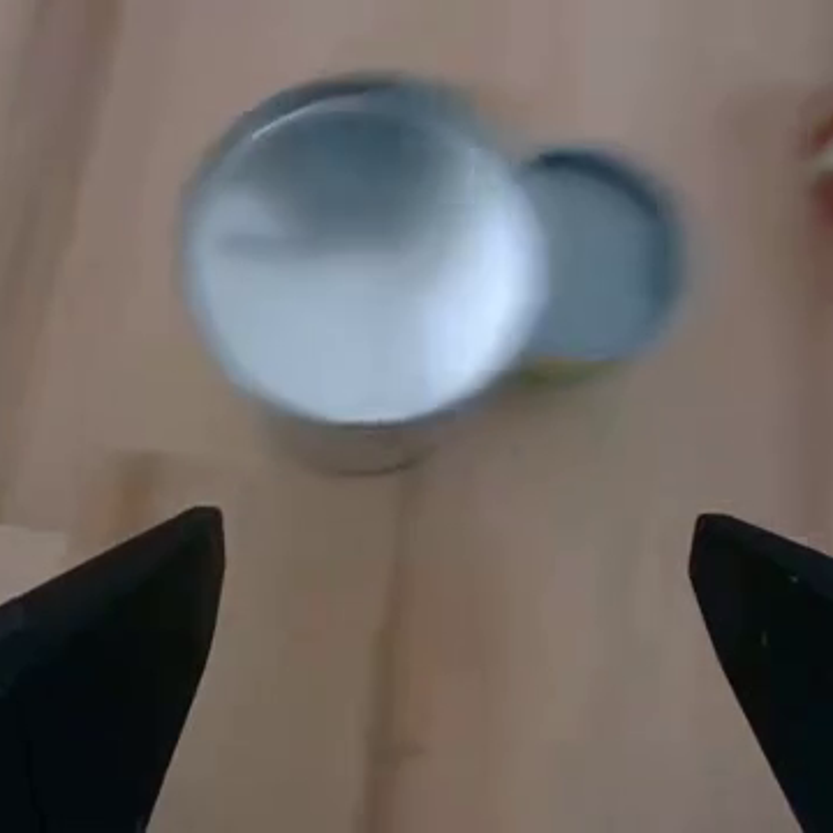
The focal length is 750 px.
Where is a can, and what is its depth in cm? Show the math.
Position in the image: (362, 246)
Edges: (245, 116), (478, 395)
Span in the image = √((478 − 245)² + (395 − 116)²) = 363 px
Real span ≈ 6.7 cm
Depth = focal length × real span / span in the image = 750 × 6.7 / 363 = 13.8 cm
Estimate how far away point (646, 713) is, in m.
0.218
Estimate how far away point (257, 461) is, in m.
0.221
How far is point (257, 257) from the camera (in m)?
0.135
